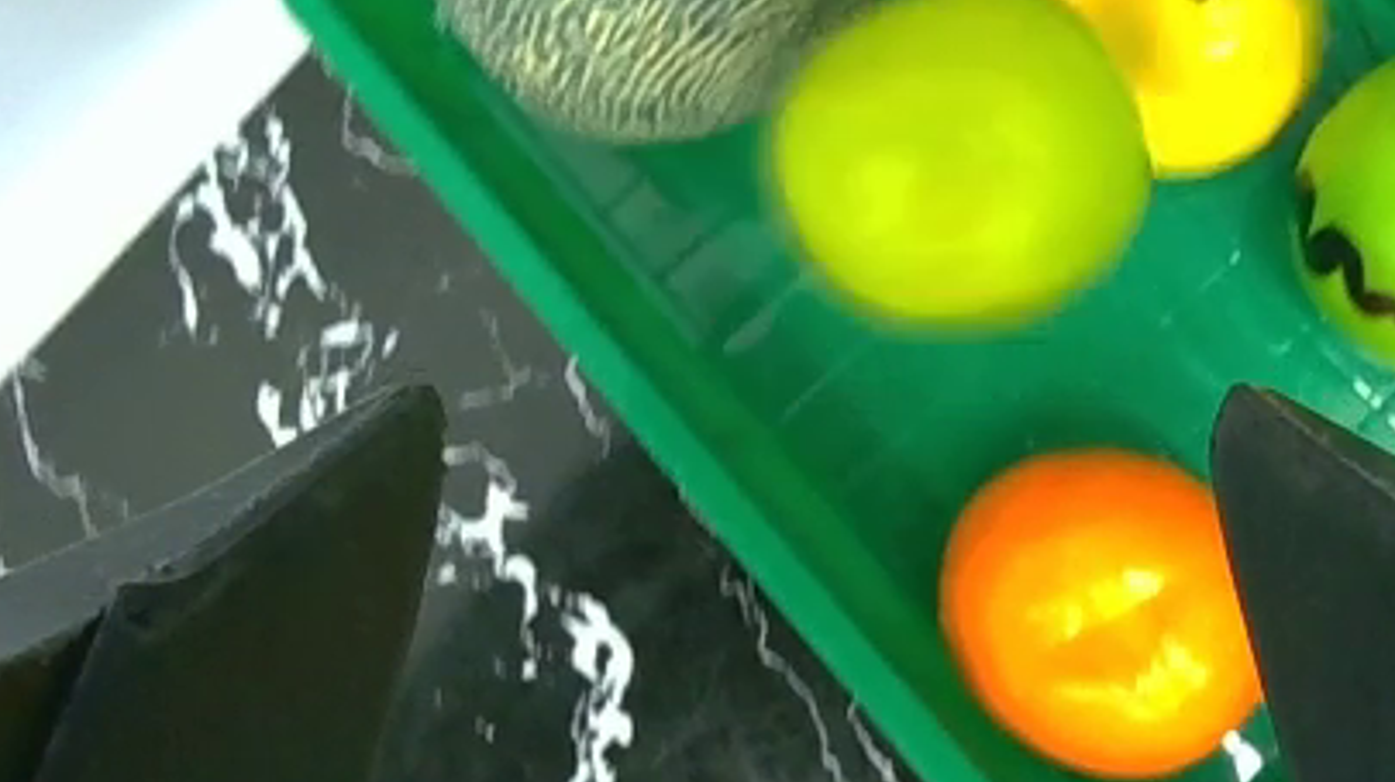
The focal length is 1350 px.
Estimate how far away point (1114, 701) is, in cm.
31.2
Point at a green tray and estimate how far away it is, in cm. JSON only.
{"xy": [725, 322], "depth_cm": 40.1}
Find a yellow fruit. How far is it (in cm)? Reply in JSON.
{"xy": [1172, 25], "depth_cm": 33.0}
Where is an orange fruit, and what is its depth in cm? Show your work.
Position in the image: (1100, 611)
Endpoints: (1050, 455), (1133, 778)
Apparent size = sqrt((1133 - 1050)**2 + (778 - 455)**2) = 333 px
Actual size ~ 7.8 cm
Distance from the camera = focal length * actual size / apparent size = 1350 * 7.8 / 333 = 31.6 cm
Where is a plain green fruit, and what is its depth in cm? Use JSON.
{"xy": [955, 153], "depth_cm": 26.7}
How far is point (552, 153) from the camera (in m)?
0.418
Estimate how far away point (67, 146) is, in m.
0.425
